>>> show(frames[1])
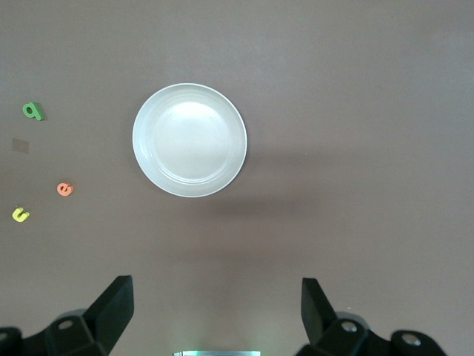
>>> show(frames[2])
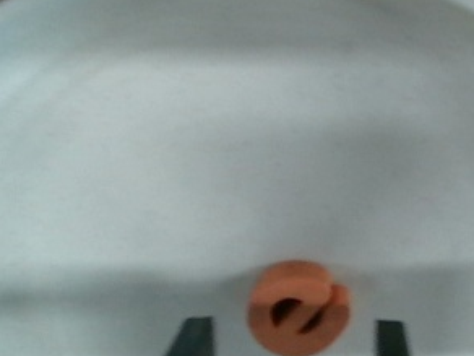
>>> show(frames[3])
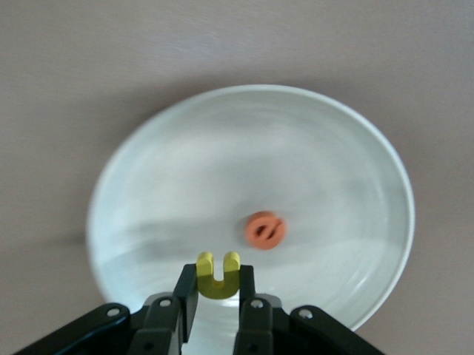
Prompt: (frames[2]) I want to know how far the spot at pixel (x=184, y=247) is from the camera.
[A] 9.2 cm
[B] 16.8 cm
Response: [B]

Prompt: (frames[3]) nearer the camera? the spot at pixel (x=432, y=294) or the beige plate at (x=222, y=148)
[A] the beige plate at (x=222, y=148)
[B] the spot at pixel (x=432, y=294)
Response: [A]

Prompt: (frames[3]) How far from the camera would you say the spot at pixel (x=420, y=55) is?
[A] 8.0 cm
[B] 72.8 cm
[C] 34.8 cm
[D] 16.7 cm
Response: [D]

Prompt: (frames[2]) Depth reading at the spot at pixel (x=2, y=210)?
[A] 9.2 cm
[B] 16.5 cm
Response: [B]

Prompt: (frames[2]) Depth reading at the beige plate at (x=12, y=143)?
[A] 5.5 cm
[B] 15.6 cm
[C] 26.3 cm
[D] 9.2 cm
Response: [B]

